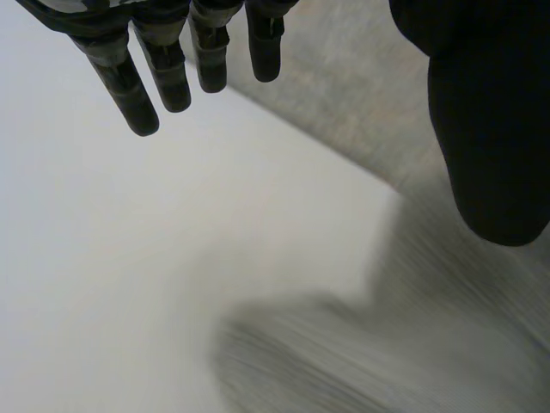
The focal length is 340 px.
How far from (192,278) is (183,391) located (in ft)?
0.41

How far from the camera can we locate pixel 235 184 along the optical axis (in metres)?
0.49

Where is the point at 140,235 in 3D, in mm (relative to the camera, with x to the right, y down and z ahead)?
(-173, 33, 430)

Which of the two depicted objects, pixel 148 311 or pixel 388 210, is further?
pixel 388 210

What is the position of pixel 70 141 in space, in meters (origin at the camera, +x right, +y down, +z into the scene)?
(-0.280, -0.092, 0.455)

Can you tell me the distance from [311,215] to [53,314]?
0.34 metres

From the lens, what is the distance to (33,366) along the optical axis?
13.81 inches

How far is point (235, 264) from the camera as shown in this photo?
1.451ft

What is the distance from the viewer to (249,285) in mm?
435

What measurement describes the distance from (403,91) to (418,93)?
0.02 metres

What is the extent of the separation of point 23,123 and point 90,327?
291 millimetres

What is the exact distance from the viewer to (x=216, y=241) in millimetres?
449

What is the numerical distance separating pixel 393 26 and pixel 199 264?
0.43 meters

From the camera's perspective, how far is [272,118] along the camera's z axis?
554 mm

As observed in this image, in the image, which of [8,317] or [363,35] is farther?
[363,35]

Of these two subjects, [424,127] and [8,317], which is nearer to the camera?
[8,317]

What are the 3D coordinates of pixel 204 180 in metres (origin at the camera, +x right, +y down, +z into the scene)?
(-0.100, -0.041, 0.479)

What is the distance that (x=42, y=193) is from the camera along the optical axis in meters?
0.42

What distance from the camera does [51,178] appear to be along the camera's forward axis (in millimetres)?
431

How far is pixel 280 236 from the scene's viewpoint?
1.547ft

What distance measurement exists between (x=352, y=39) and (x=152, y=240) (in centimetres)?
40.3
